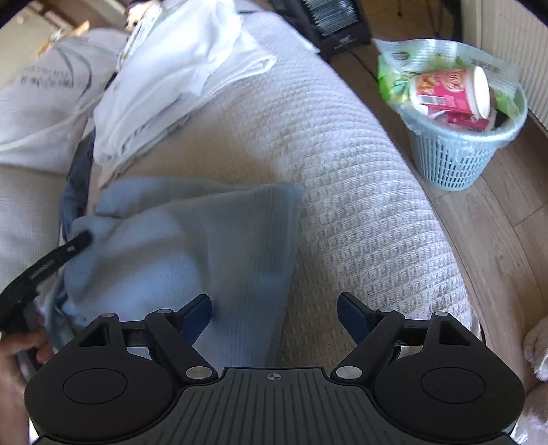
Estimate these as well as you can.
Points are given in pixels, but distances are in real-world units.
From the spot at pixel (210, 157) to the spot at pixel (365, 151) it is 0.152 m.
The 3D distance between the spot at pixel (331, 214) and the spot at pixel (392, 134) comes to 0.535 m.
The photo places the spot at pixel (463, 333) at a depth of 0.066 m.
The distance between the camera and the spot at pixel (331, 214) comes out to 0.186 m.
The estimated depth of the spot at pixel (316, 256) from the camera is 0.180 m.
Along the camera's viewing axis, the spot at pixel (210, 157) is 0.249 m out.
